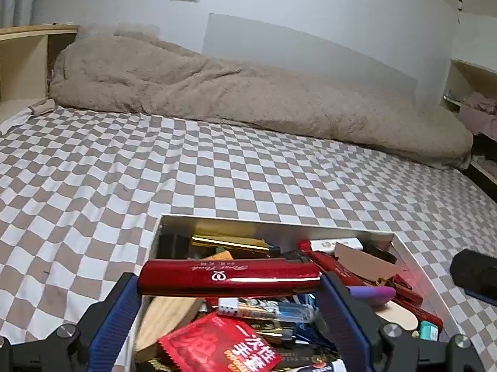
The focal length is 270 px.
Which one is more distant from the lens: the long shiny red tube seen at column 271, row 277 or the beige duvet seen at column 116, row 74? Answer: The beige duvet.
What's the depth of the checkered bedsheet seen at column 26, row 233 in this frame? Answer: 33 cm.
